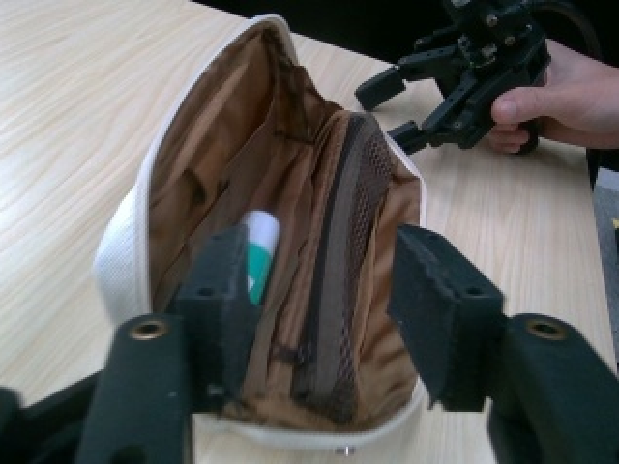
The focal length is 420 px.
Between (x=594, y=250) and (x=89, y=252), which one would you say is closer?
(x=89, y=252)

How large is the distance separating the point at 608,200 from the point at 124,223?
68.59 inches

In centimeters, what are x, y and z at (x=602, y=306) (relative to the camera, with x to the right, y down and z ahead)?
(18.8, 4.8, 28.1)

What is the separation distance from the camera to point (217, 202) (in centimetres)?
19.4

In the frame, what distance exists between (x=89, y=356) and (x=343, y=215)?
0.143 metres

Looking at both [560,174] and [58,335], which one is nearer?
[58,335]

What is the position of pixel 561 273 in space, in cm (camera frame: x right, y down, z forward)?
(17.0, 2.8, 29.4)

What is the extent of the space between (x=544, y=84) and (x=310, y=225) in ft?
0.694

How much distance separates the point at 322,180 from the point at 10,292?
7.01 inches

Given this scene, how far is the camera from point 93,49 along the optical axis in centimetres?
37.4

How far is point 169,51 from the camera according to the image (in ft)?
1.288

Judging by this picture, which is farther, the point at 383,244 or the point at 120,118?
the point at 120,118

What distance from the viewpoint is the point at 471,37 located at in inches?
11.86

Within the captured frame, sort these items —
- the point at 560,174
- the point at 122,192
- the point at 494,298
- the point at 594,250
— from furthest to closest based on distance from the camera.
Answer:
1. the point at 560,174
2. the point at 594,250
3. the point at 122,192
4. the point at 494,298

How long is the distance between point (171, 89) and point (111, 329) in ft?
0.742

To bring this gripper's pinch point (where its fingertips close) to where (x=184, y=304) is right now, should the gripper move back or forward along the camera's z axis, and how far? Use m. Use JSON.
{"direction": "back", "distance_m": 0.042}

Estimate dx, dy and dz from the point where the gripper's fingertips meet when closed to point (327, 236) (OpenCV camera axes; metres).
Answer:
(0.007, -0.005, 0.086)

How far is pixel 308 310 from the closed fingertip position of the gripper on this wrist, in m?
0.068

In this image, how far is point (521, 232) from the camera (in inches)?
12.34

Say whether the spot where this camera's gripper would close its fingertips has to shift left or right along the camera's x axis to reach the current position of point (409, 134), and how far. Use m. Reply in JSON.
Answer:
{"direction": "right", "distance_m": 0.069}

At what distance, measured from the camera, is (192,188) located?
16.3cm

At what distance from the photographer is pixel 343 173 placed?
0.757ft

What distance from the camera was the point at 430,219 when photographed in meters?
0.306

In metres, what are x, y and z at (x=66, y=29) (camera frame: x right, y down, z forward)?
(-0.234, -0.195, 0.387)

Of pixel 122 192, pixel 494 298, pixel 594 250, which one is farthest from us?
pixel 594 250

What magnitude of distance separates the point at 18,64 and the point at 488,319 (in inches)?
16.42

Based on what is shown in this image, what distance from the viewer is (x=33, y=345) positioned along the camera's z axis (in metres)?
0.197
